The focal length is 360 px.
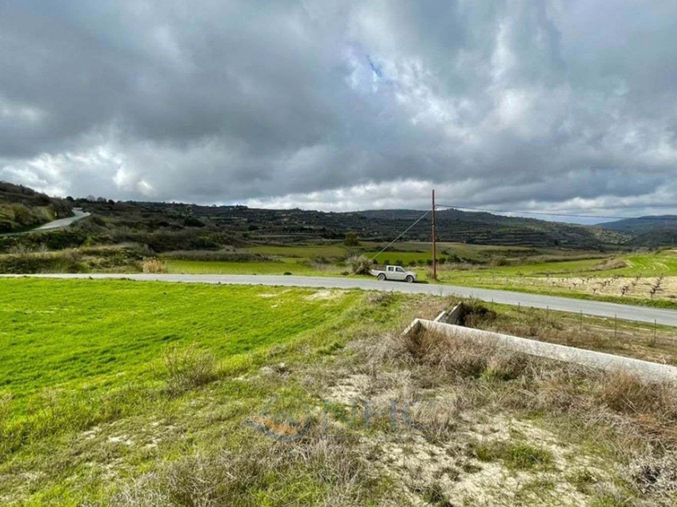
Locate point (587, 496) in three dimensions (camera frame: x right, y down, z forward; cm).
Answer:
(291, 285, 427)

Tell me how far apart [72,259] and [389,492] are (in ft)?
137

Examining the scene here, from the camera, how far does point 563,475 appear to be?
4655 mm

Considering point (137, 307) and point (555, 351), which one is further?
point (137, 307)

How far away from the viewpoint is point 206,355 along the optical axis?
7883 millimetres

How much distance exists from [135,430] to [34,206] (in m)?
87.8

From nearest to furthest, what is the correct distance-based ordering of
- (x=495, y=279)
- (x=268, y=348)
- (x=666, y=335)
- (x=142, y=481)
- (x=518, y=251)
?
(x=142, y=481) → (x=268, y=348) → (x=666, y=335) → (x=495, y=279) → (x=518, y=251)

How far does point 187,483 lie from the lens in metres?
3.88

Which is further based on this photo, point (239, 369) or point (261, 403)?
point (239, 369)

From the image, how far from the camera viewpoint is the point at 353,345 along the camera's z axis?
10.00 metres

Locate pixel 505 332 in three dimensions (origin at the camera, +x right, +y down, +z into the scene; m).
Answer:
(5.52, 2.63, 12.08)

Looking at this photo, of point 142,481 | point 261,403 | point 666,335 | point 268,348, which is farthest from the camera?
point 666,335

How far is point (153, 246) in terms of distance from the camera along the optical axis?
192 ft

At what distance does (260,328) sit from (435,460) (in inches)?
354

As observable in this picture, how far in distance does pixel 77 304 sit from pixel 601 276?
3979 cm

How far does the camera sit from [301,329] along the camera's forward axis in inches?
512

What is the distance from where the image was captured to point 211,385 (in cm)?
721

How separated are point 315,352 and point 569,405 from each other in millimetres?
5579

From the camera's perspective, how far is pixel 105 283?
22754 millimetres

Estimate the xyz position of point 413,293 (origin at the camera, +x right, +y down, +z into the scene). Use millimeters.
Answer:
(4258, 2282, 20920)

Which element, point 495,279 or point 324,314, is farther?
point 495,279

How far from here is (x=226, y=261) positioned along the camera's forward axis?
47254 millimetres

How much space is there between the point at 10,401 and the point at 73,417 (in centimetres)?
183
